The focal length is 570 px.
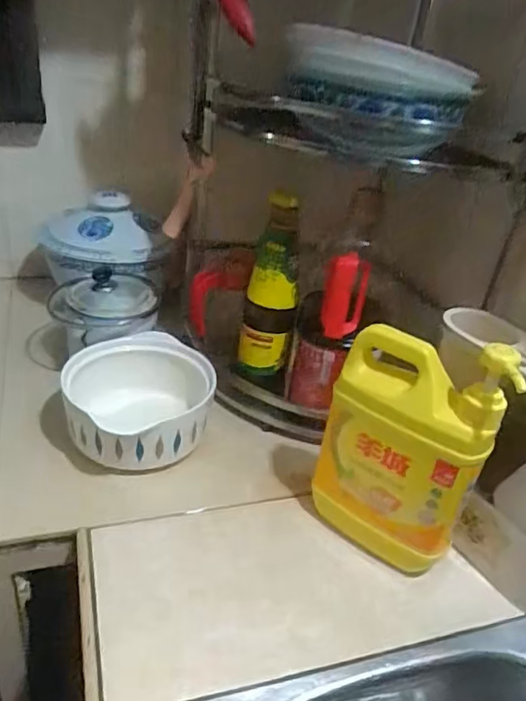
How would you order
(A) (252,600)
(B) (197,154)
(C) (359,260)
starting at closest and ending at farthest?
1. (A) (252,600)
2. (C) (359,260)
3. (B) (197,154)

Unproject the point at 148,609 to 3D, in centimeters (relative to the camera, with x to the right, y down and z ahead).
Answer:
(-10.4, 23.3, 50.4)

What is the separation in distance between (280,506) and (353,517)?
0.092m

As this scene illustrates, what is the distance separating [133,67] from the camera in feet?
2.585

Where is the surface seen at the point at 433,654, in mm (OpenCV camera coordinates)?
(151, 269, 497)

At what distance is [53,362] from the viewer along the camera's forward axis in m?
0.824

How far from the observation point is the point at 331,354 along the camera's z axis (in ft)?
2.141

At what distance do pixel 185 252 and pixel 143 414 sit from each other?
26.0 centimetres

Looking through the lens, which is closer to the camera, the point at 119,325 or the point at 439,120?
the point at 439,120

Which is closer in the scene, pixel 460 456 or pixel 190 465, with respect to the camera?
pixel 460 456

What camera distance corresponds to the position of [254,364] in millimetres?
760

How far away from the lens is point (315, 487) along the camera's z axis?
59.3 centimetres

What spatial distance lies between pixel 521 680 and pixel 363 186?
1.615ft

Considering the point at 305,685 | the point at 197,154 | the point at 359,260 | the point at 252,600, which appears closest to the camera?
the point at 305,685

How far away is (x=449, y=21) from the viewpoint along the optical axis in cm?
74.4

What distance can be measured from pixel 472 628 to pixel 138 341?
0.489 meters

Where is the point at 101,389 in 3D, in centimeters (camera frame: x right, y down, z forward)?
(-20.5, 5.0, 71.5)

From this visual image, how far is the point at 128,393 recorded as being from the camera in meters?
0.723

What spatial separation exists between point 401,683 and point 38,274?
868 millimetres

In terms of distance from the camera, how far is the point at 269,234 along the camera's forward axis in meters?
0.710

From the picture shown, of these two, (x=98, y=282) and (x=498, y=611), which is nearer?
(x=498, y=611)

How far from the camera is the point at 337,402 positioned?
1.766 ft

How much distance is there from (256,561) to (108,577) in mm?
143
